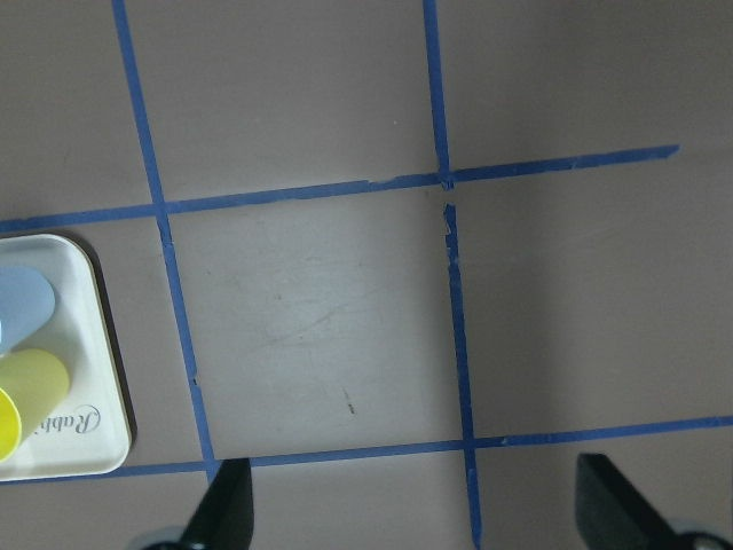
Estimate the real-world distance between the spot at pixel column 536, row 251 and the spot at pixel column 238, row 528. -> approx. 0.366 m
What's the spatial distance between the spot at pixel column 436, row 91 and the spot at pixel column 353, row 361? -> approx. 0.237 m
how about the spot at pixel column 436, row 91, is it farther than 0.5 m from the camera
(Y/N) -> N
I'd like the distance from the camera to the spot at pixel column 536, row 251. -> approx. 0.443 m
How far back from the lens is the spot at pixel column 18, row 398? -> approx. 0.406 m
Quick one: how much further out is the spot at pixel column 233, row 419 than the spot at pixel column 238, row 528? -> approx. 0.356 m
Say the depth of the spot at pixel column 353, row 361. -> approx. 0.470 m
